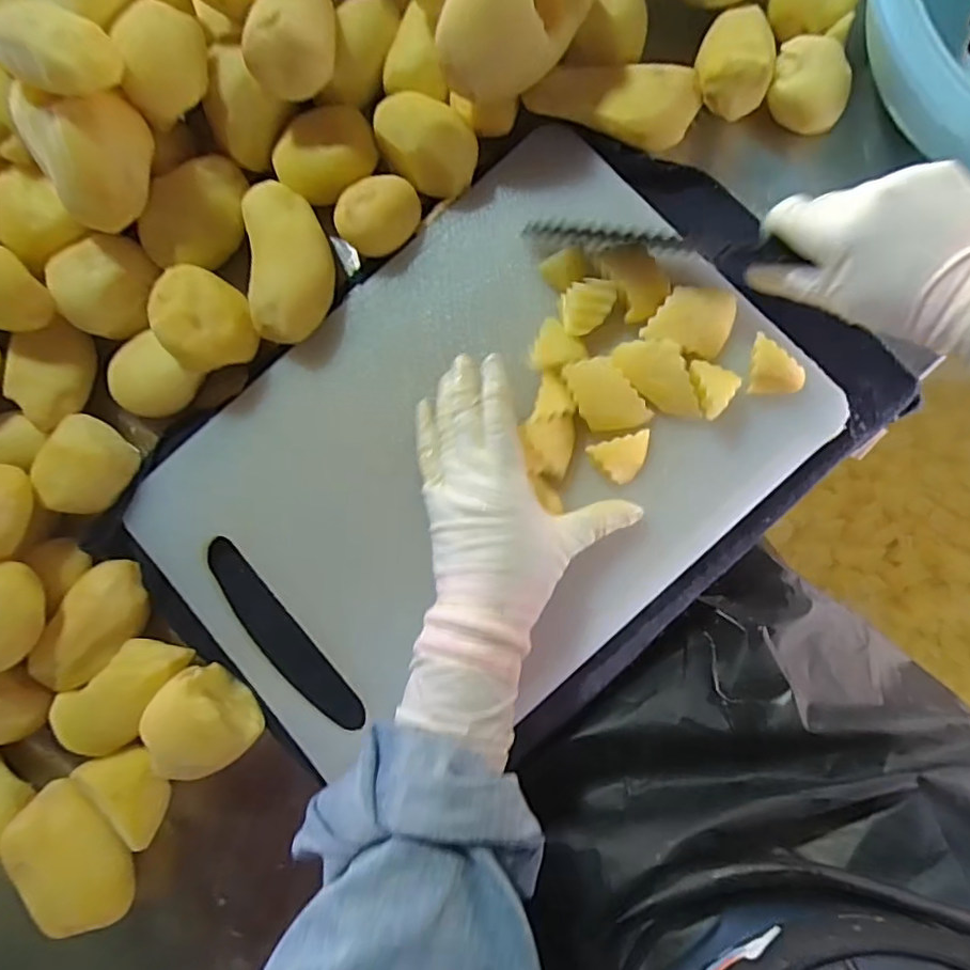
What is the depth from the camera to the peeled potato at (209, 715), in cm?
37.4
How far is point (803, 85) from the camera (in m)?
0.365
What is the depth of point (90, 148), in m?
0.336
